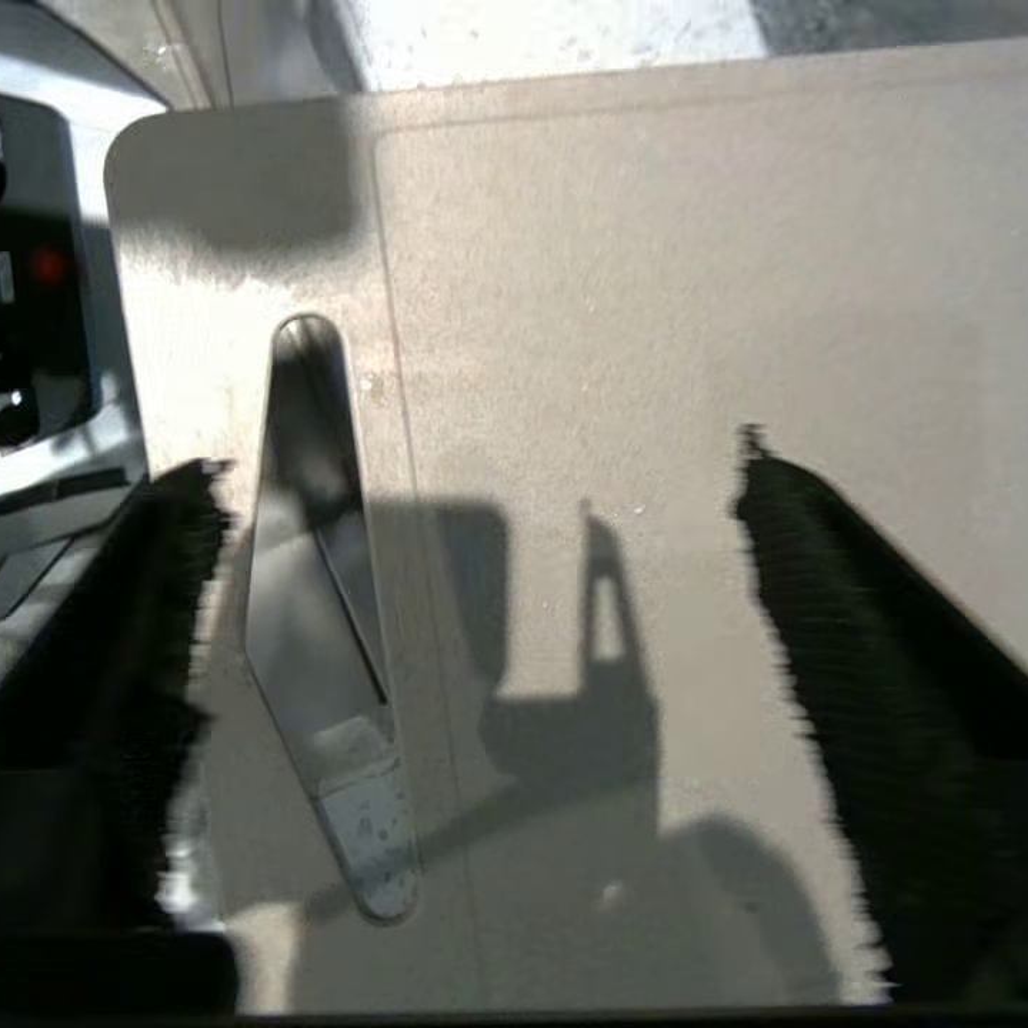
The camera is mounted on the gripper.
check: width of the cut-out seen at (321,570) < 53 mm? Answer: yes
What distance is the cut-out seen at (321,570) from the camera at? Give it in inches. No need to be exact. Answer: Depth: 9 in.
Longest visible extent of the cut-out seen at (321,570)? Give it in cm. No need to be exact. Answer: About 13 cm.
